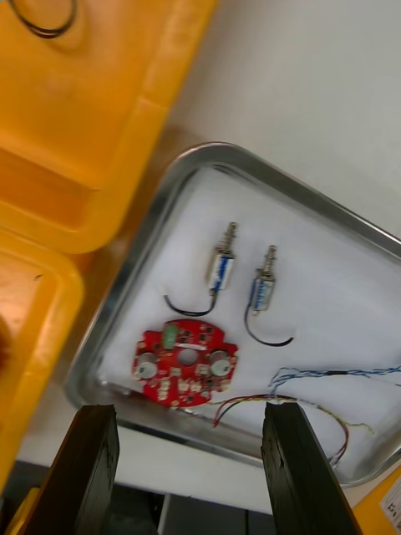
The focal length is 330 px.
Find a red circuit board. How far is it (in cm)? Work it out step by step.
Position in the image: (181, 363)
Opposite edges: (135, 352), (232, 373)
Apparent size = √((232 − 135)² + (373 − 352)²) = 99 px
Actual size ≈ 9.1 cm
Depth = focal length × actual size / apparent size = 330 × 9.1 / 99 = 30.3 cm
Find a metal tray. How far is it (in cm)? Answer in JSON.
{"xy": [83, 383], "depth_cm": 28.5}
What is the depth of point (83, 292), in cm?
19.4
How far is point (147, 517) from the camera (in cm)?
61.9
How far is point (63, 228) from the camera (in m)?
0.176
